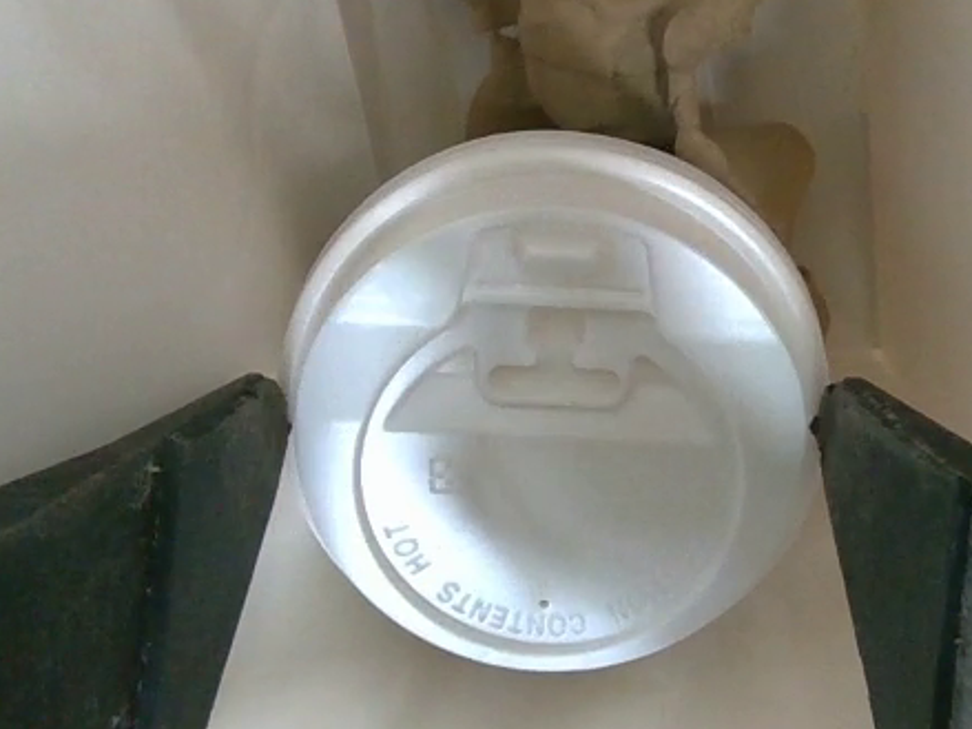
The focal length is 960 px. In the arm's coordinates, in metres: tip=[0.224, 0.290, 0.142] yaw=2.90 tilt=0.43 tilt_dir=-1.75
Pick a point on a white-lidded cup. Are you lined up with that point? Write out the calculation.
White-lidded cup: pixel (559, 371)
Where the gripper would land: (546, 396)
Offset right in the picture ≈ 0.002 m
Offset up in the picture ≈ 0.006 m
Picture right, in the arm's axes = (cos(yaw), sin(yaw)) = (cos(2.90), sin(2.90)) = (-0.971, 0.239)
Picture up, in the arm's axes = (-sin(yaw), cos(yaw)) = (-0.239, -0.971)
Move = offset right × picture right + offset up × picture up = 0.002 × (-0.971, 0.239) + 0.006 × (-0.239, -0.971) = (-0.003, -0.005) m
New position = tip + move = (0.224, 0.290) + (-0.003, -0.005) = (0.221, 0.285) m
Distance to move = √((-0.003)² + (-0.005)²) = 0.006 m
Lined up (within 0.02 m)? 0.006 < 0.02, so yes
